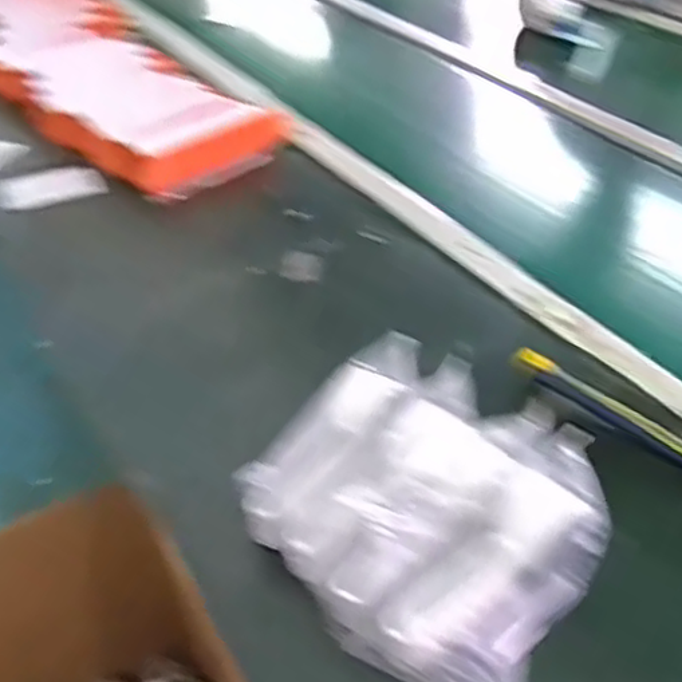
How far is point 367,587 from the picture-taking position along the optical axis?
53.4 centimetres

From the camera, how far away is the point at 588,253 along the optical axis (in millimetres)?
1966

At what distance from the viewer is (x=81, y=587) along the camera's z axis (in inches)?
36.95

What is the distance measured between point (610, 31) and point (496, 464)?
1.526 m

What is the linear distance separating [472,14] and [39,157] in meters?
1.588

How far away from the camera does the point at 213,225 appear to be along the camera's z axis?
106.7cm

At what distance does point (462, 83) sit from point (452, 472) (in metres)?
1.947

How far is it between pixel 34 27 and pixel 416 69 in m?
1.245

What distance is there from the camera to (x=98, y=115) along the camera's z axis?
125.9 cm

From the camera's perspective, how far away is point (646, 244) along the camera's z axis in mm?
1869

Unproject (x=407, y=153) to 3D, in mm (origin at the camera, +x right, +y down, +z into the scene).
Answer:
(193, -542, 2417)

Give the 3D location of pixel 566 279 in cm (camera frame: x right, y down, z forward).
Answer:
(53.3, -14.6, 199.3)

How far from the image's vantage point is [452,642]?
511 millimetres

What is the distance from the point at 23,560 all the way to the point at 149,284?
0.986 m

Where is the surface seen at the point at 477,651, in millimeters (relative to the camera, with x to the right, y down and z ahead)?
(83, 189, 507)

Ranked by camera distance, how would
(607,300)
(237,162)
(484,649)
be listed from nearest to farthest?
(484,649) < (237,162) < (607,300)

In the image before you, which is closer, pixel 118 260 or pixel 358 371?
pixel 358 371

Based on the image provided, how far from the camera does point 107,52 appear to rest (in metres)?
1.235

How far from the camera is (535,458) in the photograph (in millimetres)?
572

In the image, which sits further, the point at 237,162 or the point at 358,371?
the point at 237,162

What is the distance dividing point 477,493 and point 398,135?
1.956 m

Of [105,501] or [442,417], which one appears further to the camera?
[105,501]

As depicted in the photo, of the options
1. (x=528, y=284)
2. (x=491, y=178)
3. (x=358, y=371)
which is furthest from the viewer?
(x=491, y=178)
